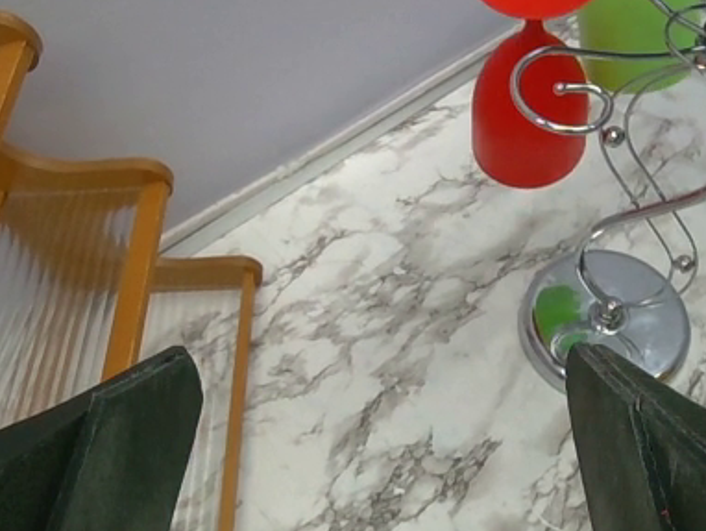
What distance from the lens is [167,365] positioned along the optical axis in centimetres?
13.4

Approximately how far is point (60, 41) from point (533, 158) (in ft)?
1.156

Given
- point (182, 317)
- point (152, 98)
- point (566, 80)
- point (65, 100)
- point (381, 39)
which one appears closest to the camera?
point (566, 80)

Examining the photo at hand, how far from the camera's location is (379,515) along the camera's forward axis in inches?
22.16

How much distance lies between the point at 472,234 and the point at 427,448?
0.713ft

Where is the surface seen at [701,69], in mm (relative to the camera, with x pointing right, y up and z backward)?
(184, 104, -368)

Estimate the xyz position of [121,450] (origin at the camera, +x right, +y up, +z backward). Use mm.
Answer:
(-35, -28, -112)

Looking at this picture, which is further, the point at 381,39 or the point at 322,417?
the point at 381,39

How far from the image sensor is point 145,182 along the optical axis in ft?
1.839

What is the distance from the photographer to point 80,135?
2.001ft

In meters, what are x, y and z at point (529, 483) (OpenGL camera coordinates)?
(0.140, -0.173, -0.563)

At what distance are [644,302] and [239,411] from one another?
1.167ft

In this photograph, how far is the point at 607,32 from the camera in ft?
1.542

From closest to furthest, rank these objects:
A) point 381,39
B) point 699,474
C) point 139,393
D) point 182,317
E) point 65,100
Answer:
point 699,474 < point 139,393 < point 65,100 < point 182,317 < point 381,39

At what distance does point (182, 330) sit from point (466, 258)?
0.270 meters

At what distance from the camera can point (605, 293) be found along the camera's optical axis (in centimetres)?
61.6

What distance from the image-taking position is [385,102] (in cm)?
80.2

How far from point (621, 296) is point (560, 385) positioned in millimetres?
96

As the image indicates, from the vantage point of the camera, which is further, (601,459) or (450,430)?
(450,430)

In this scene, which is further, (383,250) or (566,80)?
(383,250)

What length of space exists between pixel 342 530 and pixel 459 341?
187mm

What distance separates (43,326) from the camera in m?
0.668

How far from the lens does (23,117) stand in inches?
22.39
